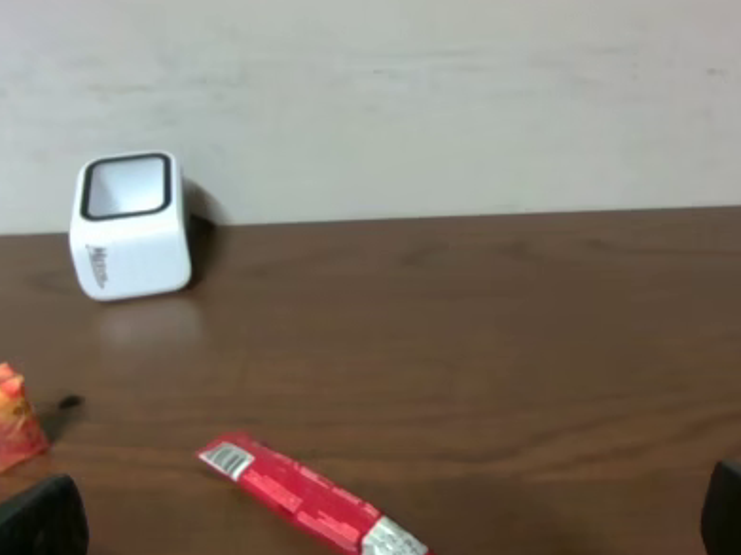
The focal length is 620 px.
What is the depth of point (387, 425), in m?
0.35
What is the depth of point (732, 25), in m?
0.50
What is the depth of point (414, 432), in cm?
34.4
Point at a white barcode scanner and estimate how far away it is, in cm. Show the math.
Location: (129, 209)
Edges: (68, 233), (184, 218)
Size in pixels = sqrt((184 - 68)^2 + (233 - 218)^2) = 117 px
Real size: about 8.7 cm
Distance = focal length * real size / size in pixels = 620 * 8.7 / 117 = 46.1 cm
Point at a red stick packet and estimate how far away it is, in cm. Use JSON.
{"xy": [277, 480], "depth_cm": 30.2}
